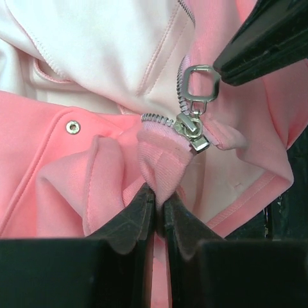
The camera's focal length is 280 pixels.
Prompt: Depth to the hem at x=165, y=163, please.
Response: about 11.7 centimetres

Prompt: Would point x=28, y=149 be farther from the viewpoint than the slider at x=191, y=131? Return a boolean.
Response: true

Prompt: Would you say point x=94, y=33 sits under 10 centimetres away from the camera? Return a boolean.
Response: false

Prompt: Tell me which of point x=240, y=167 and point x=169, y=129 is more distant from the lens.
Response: point x=240, y=167

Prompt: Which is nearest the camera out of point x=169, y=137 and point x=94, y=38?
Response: point x=169, y=137

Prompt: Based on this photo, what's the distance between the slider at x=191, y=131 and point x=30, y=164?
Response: about 19.2 centimetres

